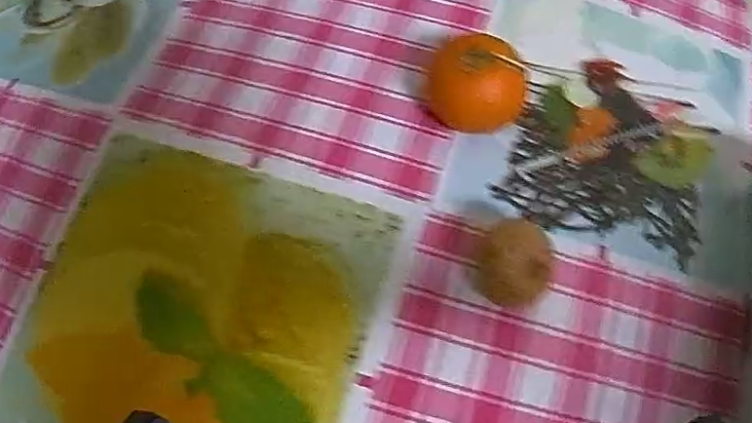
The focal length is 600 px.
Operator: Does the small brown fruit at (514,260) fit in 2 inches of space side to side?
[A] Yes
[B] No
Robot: A
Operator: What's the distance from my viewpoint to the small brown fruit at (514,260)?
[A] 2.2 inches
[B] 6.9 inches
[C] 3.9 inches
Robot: B
